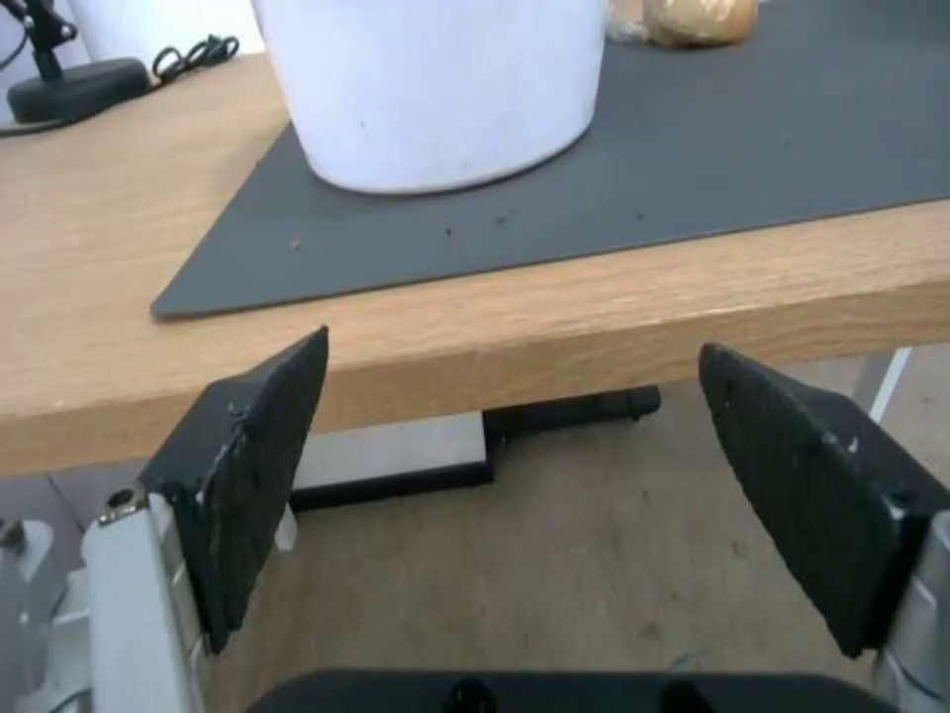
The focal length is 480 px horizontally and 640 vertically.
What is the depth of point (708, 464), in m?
1.111
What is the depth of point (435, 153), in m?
0.253
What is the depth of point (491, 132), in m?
0.253
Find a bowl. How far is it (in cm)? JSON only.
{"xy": [435, 90], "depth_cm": 23.4}
